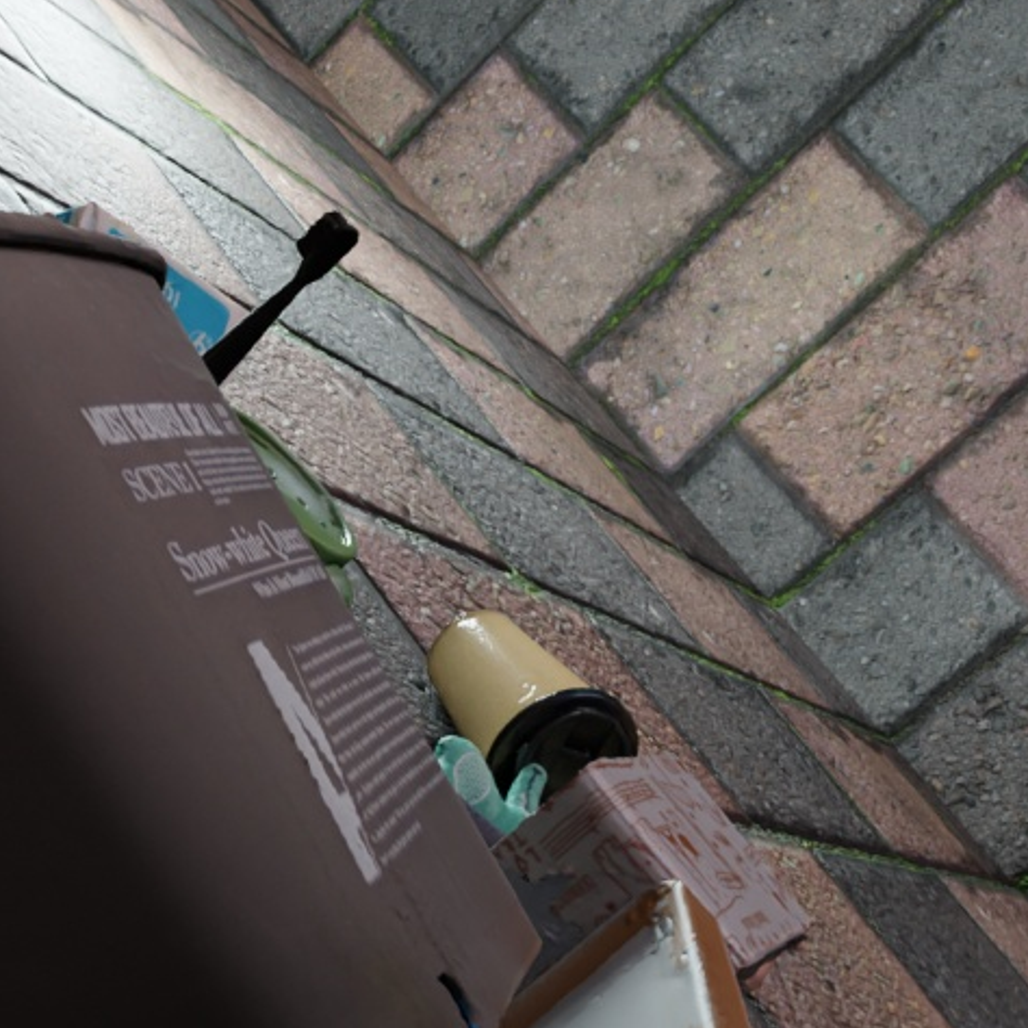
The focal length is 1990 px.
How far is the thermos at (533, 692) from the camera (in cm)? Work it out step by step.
Opposite edges: (452, 622), (633, 756)
True size across the line of sight ≈ 12.8 cm
Size in the image = √((633 − 452)² + (756 − 622)²) = 225 px
Distance from the camera = focal length × true size ÷ size in the image = 1990 × 12.8 ÷ 225 = 113.2 cm
